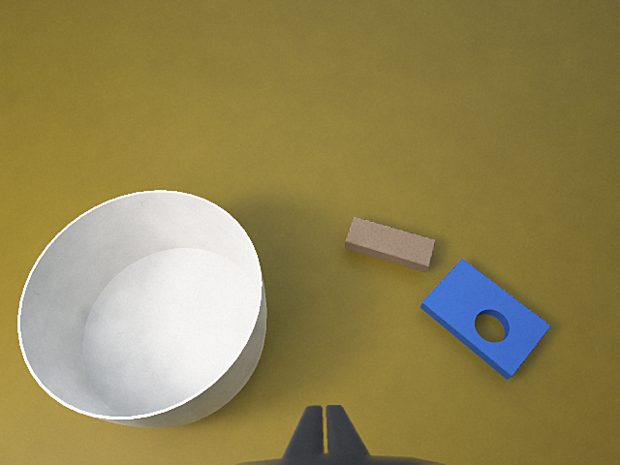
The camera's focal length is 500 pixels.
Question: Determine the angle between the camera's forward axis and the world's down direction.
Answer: 28 degrees

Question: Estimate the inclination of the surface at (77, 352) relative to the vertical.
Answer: 8 degrees

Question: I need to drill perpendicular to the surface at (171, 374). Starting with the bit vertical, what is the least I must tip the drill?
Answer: 0 degrees

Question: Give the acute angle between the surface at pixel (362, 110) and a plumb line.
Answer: 90 degrees

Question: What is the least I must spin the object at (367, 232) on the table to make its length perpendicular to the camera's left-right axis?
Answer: 68 degrees

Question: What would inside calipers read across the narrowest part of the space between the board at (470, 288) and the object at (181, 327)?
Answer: 5 inches

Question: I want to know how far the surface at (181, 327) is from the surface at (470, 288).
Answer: 9 inches

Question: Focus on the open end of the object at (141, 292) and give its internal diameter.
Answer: 6 inches

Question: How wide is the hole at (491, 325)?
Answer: 1 inch

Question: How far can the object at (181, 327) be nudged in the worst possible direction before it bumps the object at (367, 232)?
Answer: 3 inches

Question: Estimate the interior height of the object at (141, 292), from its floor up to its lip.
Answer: 3 inches

